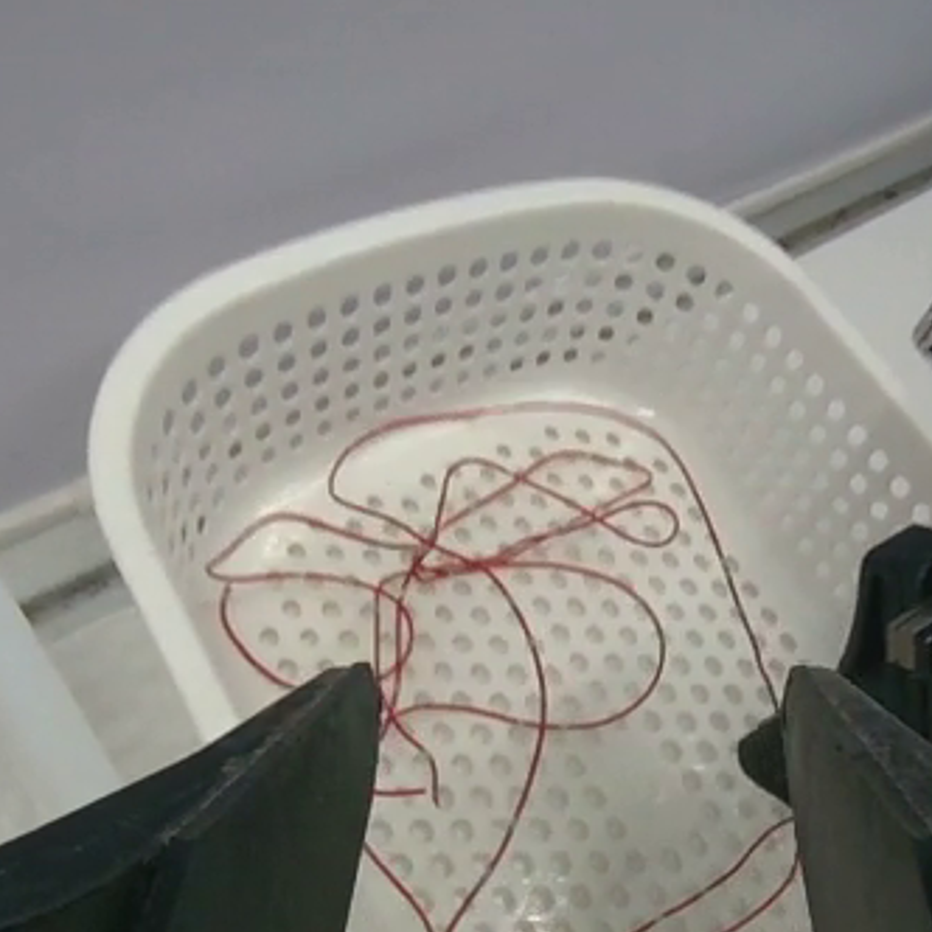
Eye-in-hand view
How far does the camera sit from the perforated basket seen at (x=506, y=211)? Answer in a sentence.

I'd estimate 0.347 m.

